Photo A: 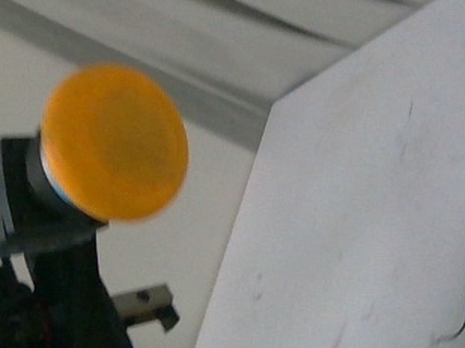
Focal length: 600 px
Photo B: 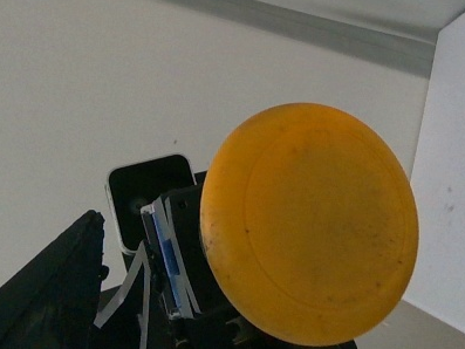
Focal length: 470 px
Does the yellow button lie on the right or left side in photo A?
Left.

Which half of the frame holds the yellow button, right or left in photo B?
Right.

